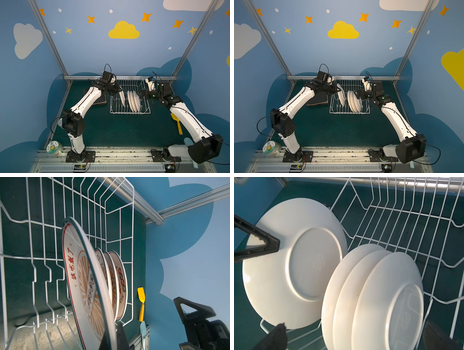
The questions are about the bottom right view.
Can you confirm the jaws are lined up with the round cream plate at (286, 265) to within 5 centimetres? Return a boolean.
false
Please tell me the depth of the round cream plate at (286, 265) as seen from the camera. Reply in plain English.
By my estimate, the round cream plate at (286, 265) is 19.9 centimetres from the camera.
